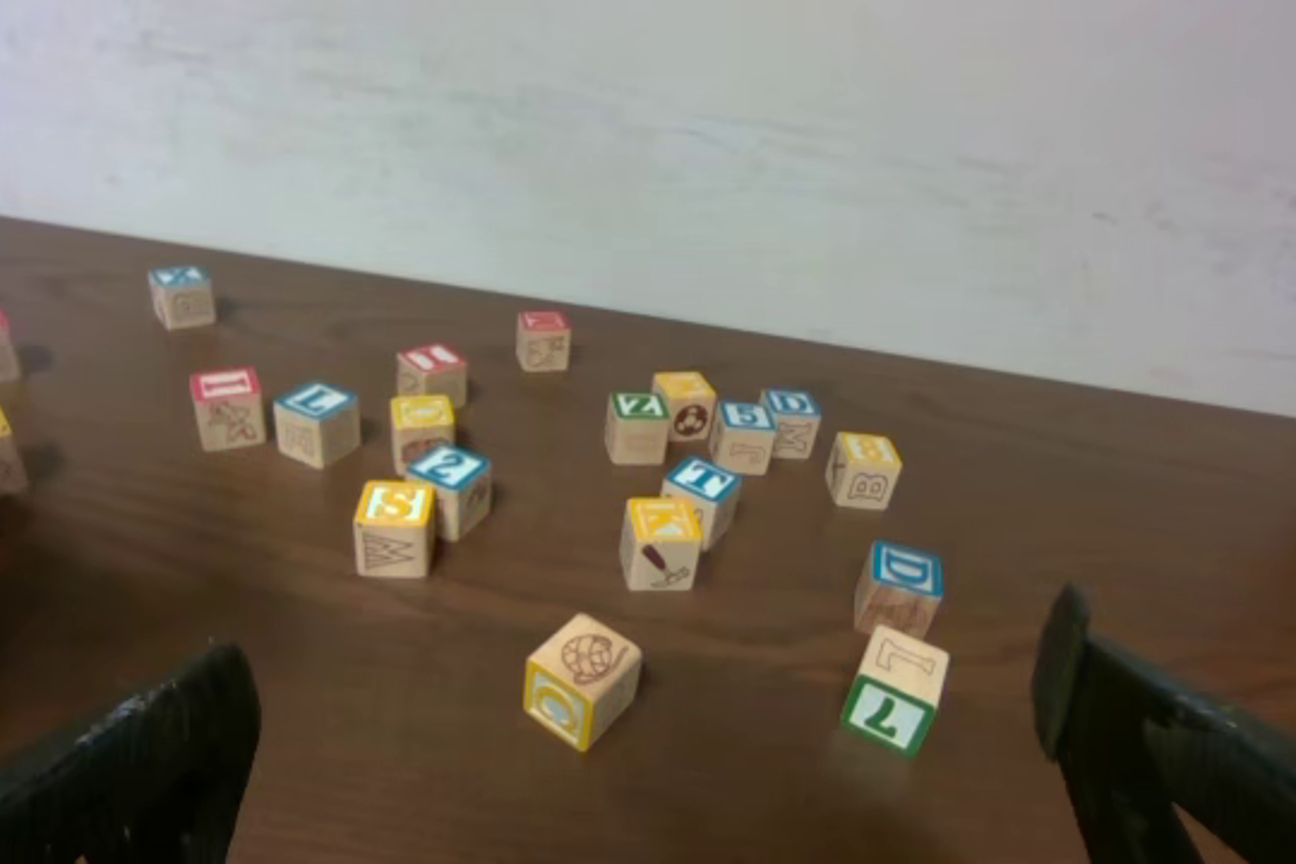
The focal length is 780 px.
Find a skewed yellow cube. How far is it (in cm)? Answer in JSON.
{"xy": [392, 526], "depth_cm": 32.2}
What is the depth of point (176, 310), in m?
0.493
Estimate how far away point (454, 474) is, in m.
0.354
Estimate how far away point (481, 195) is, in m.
0.586
